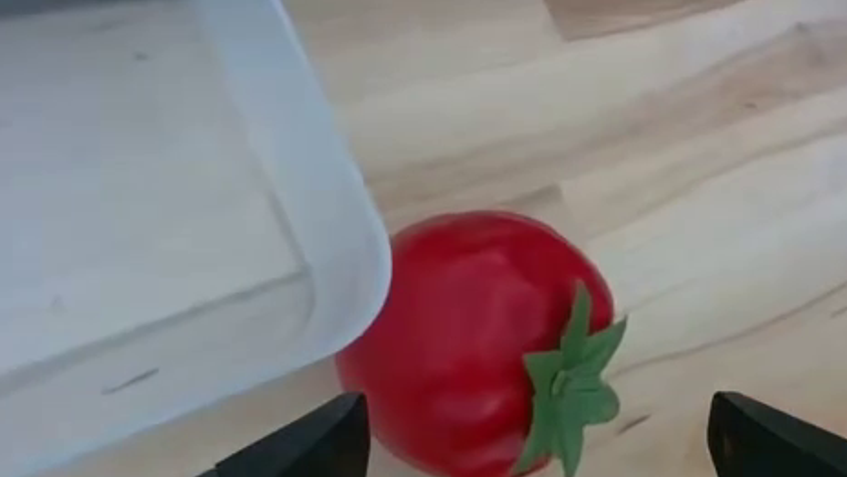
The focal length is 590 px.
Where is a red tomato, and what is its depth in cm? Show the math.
Location: (471, 351)
Edges: (395, 454), (537, 222)
Size in the image = √((537 − 395)² + (454 − 222)²) = 272 px
True size ≈ 6.3 cm
Depth = focal length × true size / size in the image = 590 × 6.3 / 272 = 13.7 cm
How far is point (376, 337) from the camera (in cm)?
13.3
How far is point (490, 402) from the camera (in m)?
0.125
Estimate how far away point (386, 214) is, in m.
0.184
